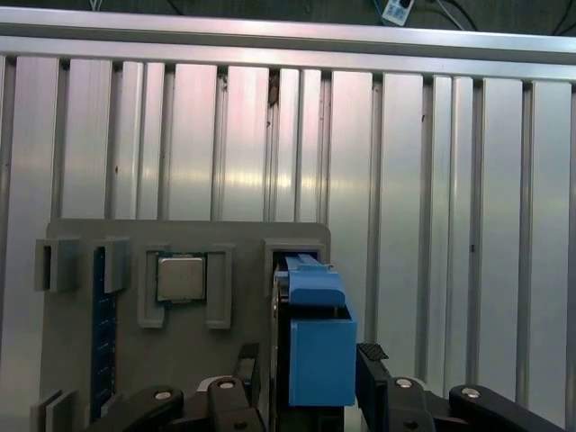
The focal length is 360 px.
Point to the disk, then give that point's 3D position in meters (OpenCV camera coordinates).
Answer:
[319, 351], at (0.010, 0.040, 0.110)

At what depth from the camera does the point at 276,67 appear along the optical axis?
275mm

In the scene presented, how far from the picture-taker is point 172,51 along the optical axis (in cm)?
27.2

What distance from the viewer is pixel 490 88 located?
0.914ft

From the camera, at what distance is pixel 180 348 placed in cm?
25.8

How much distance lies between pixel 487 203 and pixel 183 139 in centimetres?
24.1

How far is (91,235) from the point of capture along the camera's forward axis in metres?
0.258

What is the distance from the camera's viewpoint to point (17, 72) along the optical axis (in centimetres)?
26.9

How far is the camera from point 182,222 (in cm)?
26.2

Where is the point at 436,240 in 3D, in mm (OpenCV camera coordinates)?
(116, 16, 275)

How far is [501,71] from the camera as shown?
279 millimetres

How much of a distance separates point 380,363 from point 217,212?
17.8 cm

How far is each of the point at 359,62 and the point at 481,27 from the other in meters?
1.167

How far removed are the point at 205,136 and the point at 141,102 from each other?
0.183ft

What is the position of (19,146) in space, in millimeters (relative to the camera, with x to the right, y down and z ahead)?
(-202, -56, 267)
